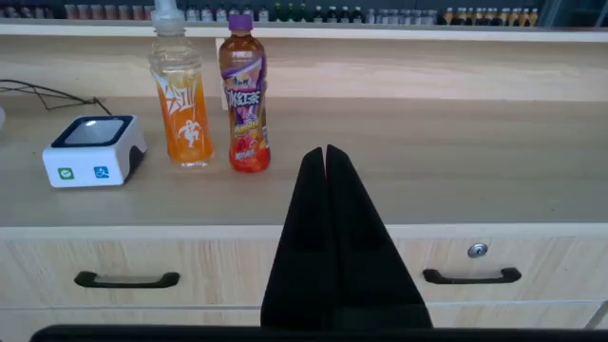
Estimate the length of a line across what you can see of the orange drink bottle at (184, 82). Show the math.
Real size: about 6.0 cm
Opposite edges: (156, 86), (202, 80)
Size in the image = sqrt((202 - 156)^2 + (86 - 80)^2) = 46 px
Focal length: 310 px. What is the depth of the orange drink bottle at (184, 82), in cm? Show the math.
Distance from the camera = focal length * real size / size in the image = 310 * 6.0 / 46 = 40.4 cm
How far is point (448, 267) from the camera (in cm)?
44.2
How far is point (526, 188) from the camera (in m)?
0.474
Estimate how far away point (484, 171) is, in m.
0.509
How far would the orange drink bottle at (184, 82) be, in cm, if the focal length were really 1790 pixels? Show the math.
Distance from the camera = focal length * real size / size in the image = 1790 * 6.0 / 46 = 233.5 cm
